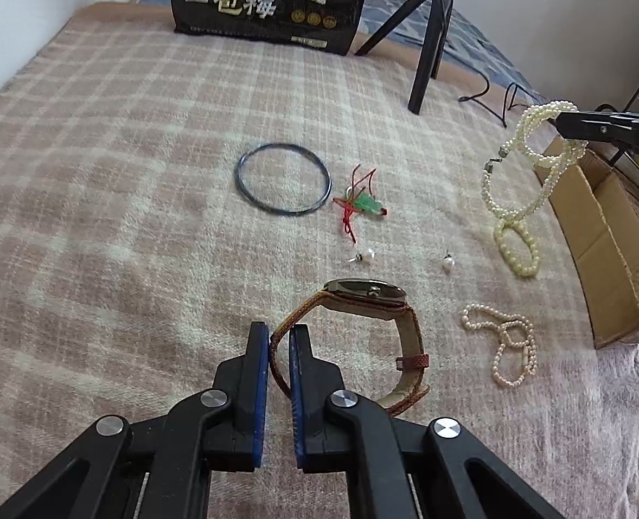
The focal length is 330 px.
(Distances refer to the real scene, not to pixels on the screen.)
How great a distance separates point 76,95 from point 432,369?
369 millimetres

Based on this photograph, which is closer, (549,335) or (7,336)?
(7,336)

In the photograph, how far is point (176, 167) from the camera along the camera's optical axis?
0.212 metres

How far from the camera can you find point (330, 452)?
0.064m

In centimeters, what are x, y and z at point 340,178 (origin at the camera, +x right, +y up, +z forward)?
(1.7, 6.2, 25.0)

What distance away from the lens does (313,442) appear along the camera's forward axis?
0.066 m

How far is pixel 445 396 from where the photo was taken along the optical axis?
0.596ft

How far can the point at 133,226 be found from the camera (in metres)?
0.179

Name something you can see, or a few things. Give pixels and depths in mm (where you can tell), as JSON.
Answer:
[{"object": "gold-faced watch", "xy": [365, 290], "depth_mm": 124}, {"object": "blue bangle", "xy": [283, 179]}, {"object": "yellowish bead bracelet", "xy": [517, 245]}, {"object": "small pearl bracelet", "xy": [506, 343]}]

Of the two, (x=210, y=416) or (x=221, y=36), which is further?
(x=221, y=36)

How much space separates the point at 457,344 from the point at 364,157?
16.5 cm

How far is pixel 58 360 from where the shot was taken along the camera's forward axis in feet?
0.422

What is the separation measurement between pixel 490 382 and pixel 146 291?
22.2 cm

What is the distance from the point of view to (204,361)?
0.156 metres

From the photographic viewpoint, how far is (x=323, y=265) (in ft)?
0.672

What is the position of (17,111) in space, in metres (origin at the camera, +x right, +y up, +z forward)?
(-0.279, 0.140, 0.194)

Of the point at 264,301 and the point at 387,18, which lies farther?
the point at 387,18
